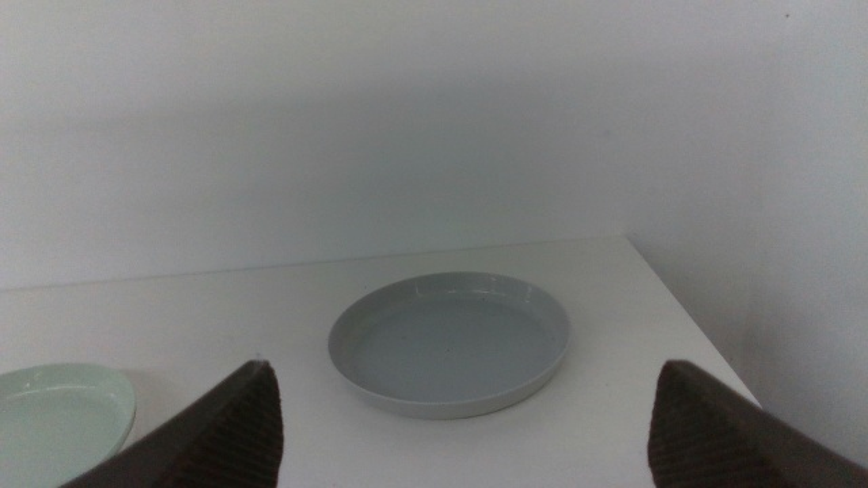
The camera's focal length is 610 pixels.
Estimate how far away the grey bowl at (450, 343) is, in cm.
46.0
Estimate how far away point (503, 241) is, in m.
0.664
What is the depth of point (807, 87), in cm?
56.0
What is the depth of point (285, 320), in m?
0.544
